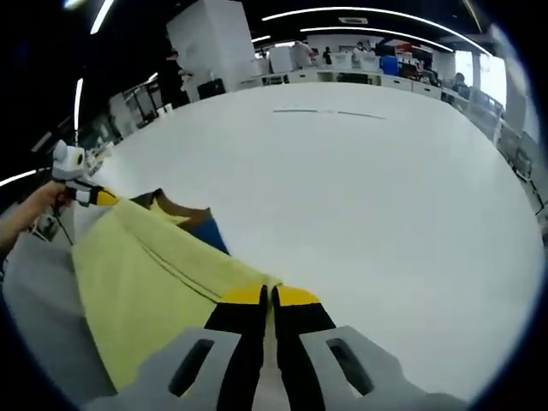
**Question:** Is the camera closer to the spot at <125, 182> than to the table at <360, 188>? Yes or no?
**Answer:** No.

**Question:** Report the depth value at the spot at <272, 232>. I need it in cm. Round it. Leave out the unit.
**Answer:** 16

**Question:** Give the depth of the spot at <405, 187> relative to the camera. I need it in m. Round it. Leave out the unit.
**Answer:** 0.16

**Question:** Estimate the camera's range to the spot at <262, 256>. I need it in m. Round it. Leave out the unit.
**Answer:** 0.14

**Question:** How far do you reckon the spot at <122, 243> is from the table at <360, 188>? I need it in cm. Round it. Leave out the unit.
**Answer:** 30

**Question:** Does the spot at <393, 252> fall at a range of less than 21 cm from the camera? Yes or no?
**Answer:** Yes.

